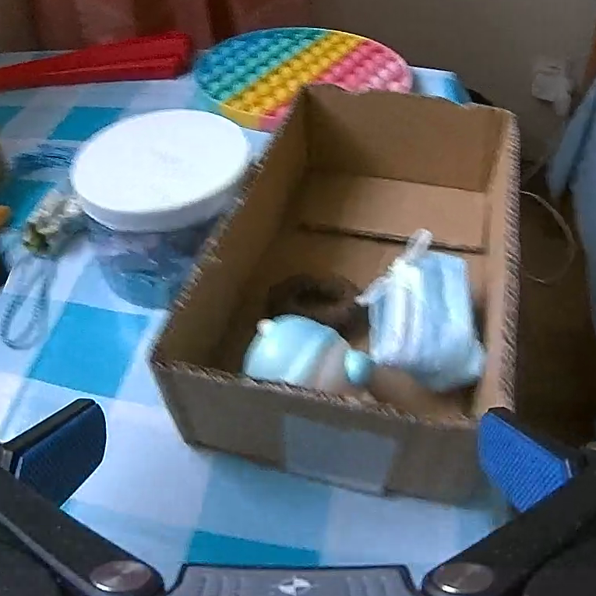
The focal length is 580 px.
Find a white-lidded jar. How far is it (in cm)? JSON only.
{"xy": [158, 174], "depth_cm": 29.3}
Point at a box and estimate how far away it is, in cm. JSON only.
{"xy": [331, 431], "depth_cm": 21.0}
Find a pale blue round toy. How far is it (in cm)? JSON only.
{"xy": [300, 360], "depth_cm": 23.0}
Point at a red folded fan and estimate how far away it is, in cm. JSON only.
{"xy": [71, 68], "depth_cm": 52.8}
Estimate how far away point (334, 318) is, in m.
0.295
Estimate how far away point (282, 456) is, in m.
0.240
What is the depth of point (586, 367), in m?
0.957
